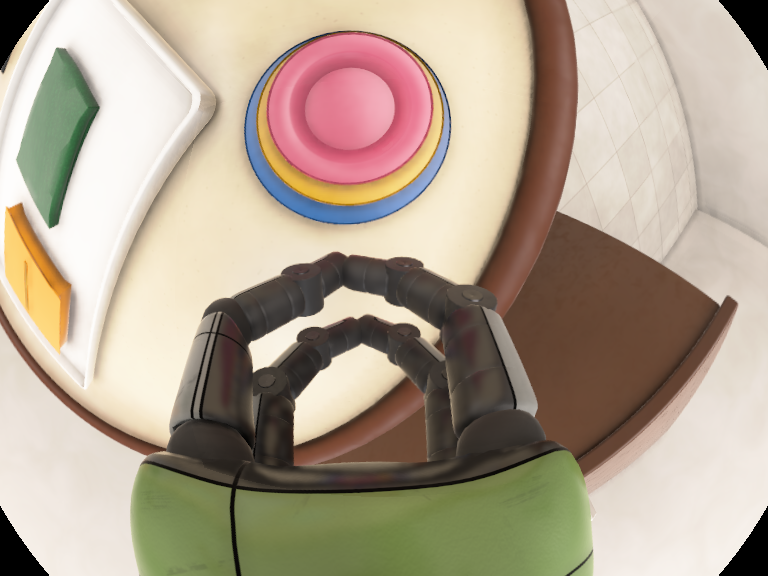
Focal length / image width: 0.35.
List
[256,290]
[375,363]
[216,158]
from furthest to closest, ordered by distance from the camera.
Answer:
1. [375,363]
2. [216,158]
3. [256,290]

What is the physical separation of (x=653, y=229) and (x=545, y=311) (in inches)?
58.24

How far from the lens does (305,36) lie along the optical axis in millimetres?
108

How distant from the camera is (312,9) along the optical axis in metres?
0.10

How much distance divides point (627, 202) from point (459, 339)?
5.420 feet

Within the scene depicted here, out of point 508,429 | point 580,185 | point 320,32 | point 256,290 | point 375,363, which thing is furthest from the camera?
point 580,185

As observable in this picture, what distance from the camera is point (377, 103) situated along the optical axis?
126mm

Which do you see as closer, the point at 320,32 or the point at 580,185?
the point at 320,32

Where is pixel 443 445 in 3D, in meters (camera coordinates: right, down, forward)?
(0.019, 0.051, 0.074)

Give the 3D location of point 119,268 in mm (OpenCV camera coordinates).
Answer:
(-232, -17, 151)

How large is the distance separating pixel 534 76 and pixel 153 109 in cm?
28.0

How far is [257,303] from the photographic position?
3.17 inches

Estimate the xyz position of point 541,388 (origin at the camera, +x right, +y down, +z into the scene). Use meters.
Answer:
(0.350, 0.223, 0.490)

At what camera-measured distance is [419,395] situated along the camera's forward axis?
0.781 feet

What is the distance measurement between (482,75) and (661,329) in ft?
1.93

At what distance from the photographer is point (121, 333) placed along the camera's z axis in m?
0.19

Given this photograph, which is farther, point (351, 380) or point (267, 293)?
point (351, 380)

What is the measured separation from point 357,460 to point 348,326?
80.3 cm

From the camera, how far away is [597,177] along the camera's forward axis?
0.89 m

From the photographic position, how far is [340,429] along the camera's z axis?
285 mm

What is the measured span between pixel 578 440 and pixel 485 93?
0.56 m

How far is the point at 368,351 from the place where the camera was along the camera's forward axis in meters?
0.23

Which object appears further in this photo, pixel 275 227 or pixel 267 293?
pixel 275 227
